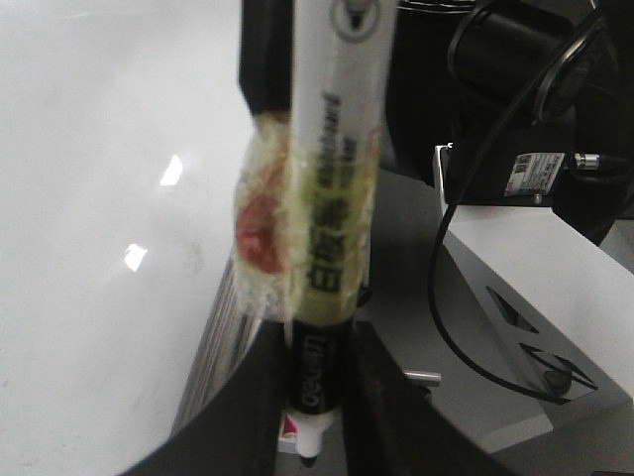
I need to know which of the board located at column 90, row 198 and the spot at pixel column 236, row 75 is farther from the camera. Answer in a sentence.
The spot at pixel column 236, row 75 lies farther out.

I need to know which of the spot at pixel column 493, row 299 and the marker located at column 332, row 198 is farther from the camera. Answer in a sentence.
The spot at pixel column 493, row 299 lies farther out.

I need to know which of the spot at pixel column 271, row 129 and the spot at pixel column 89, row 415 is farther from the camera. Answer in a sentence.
The spot at pixel column 89, row 415 lies farther out.

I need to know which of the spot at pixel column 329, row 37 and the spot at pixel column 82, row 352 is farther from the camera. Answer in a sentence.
The spot at pixel column 82, row 352 lies farther out.

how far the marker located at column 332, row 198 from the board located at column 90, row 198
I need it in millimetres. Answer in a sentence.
It comes to 190 mm.

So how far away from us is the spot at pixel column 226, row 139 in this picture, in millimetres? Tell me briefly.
About 324 mm.

